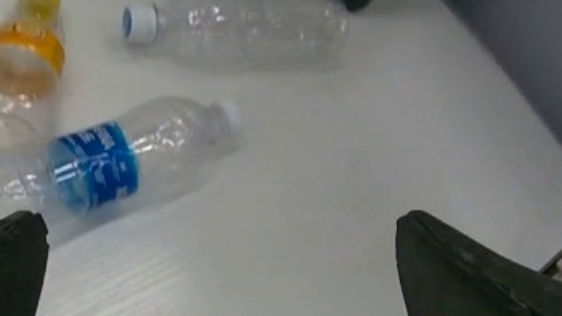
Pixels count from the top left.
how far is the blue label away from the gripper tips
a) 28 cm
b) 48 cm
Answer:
a)
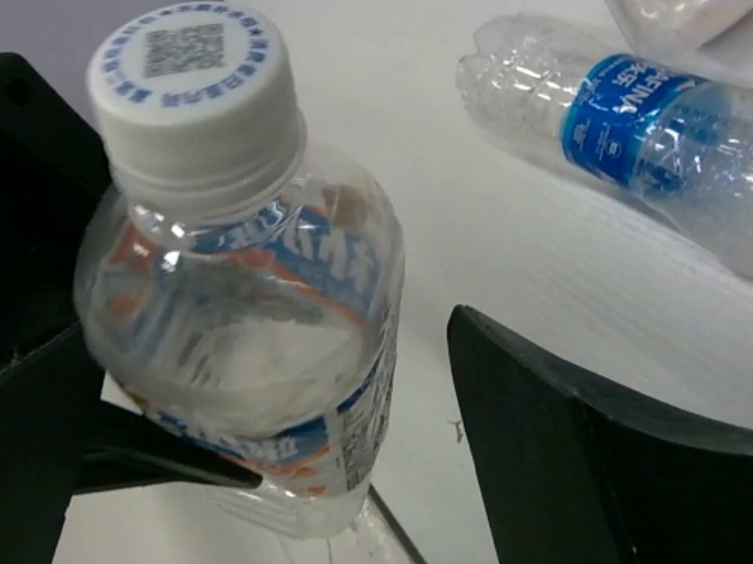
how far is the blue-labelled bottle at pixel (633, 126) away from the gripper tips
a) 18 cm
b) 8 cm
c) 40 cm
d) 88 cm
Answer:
a)
